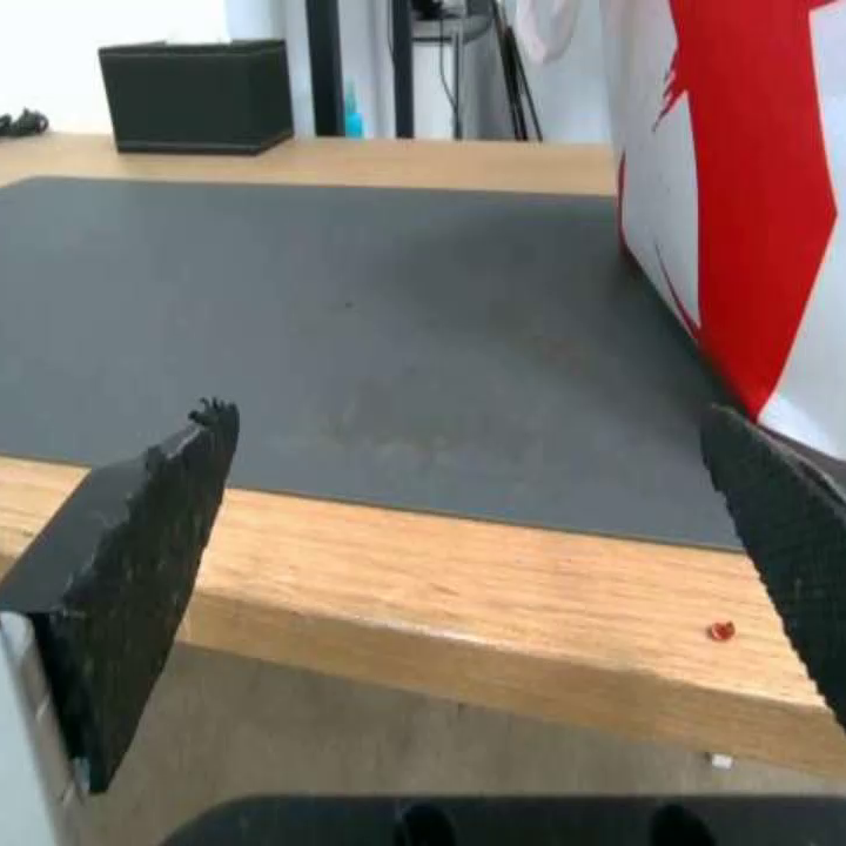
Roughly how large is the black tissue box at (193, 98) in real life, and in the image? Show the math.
Physical span ≈ 22.8 cm
Edge pixels: (108, 100), (289, 96)
Span in the image = √((289 - 108)² + (100 - 96)²) = 181 px
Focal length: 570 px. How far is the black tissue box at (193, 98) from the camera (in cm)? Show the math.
Distance = focal length · physical span / span in the image = 570 · 22.8 / 181 = 71.8 cm
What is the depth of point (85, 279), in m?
0.44
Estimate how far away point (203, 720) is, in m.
1.09
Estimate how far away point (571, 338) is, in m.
0.35
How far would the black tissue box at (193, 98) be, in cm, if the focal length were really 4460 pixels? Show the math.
Distance = focal length · physical span / span in the image = 4460 · 22.8 / 181 = 561.8 cm
